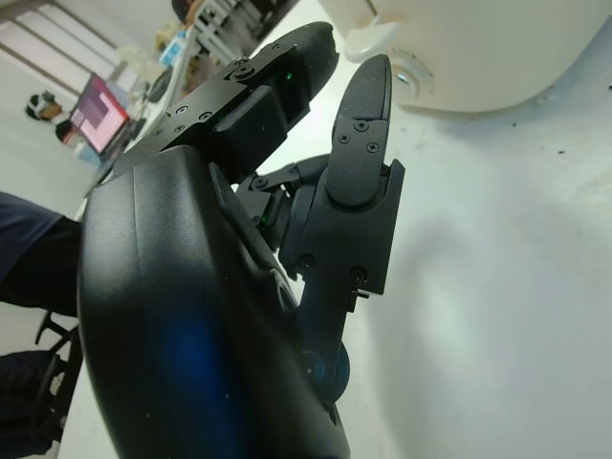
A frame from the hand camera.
[request] Give me the range from the camera to pixel [426, 125]. In mm, please. Tell me briefly.
[reply] 178 mm.
[request] What distance separates pixel [595, 115] from the camera? In mm, please. Tell me briefly.
[reply] About 119 mm from the camera.
[request] Is distance camera to pixel [518, 154] smaller than 280 mm? Write 1 for yes and 0 for no.
[reply] 1
[request] Estimate the distance between the camera and pixel [431, 59]. In mm, please. Tell me briefly.
[reply] It's 136 mm away.
[request] Could you estimate how far pixel [480, 43] is from the camera? In mm, please. Tell me briefly.
[reply] It's 120 mm away.
[request] How far is pixel [485, 149] from me, looking through this camera? In mm, please. Tell me briefly.
[reply] Approximately 146 mm.
[request] What distance separates pixel [471, 209] from the camera? In mm, please. Tell me briefly.
[reply] It's roughly 138 mm from the lens.
